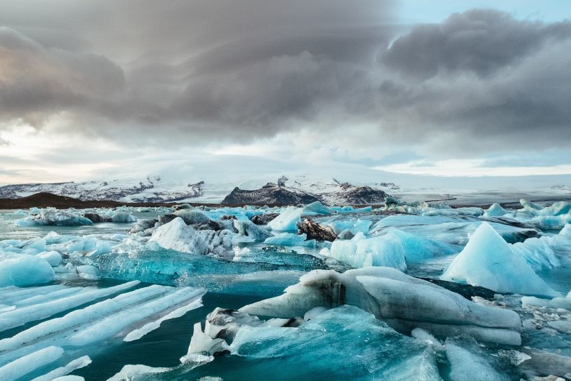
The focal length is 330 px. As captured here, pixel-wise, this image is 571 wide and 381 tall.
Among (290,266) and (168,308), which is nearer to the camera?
(168,308)

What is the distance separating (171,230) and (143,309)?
570cm

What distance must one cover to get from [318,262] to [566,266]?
557 cm

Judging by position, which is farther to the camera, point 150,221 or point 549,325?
point 150,221

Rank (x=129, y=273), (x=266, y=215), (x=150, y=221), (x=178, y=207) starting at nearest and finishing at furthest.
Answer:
(x=129, y=273)
(x=150, y=221)
(x=266, y=215)
(x=178, y=207)

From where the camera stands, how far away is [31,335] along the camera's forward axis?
3.05 metres

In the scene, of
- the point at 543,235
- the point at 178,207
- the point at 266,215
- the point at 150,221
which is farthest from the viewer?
the point at 178,207

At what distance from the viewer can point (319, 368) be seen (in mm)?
2763

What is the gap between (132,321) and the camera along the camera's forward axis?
3651 mm

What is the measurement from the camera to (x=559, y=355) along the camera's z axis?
3132 mm

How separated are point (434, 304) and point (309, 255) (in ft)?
18.2

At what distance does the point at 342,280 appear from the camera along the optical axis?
3.76 m

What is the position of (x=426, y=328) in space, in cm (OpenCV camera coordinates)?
(142, 141, 348)

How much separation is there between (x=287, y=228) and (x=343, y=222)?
2728 mm

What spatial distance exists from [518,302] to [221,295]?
4.22 meters

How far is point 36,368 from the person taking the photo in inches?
101

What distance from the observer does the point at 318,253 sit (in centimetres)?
931

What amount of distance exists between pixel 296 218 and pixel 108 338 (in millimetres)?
13270

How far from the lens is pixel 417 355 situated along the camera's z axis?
280cm

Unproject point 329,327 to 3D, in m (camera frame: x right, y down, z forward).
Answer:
(0.41, 1.32, 3.23)

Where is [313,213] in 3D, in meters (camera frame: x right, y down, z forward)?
(1.94, 1.69, 23.94)

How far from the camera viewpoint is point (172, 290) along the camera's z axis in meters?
5.00

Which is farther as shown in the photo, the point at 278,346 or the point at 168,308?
the point at 168,308
